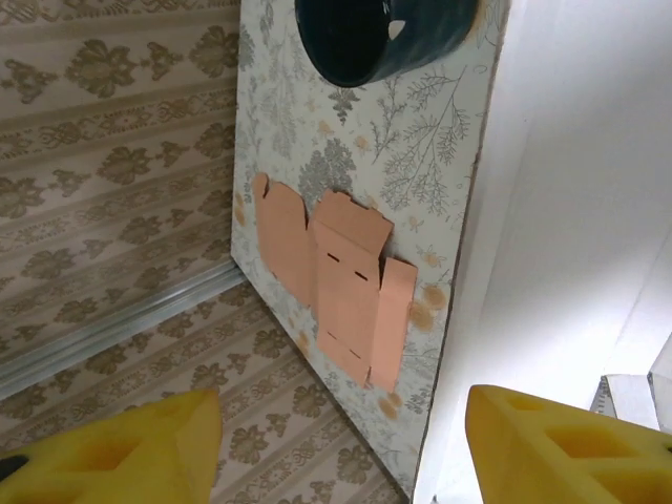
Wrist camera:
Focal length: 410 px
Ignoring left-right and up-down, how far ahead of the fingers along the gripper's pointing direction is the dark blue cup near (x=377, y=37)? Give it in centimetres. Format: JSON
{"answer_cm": 26.4}
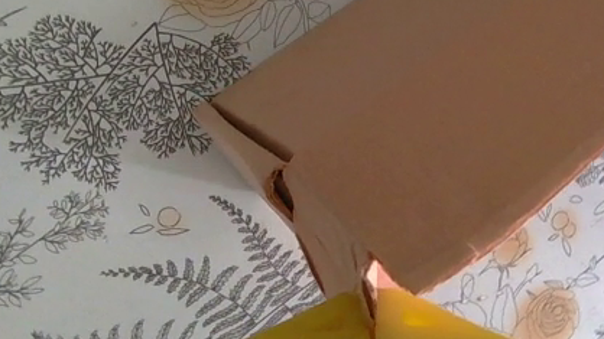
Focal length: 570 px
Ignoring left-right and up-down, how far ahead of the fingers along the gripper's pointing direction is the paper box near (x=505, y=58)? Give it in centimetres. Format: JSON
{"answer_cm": 3.4}
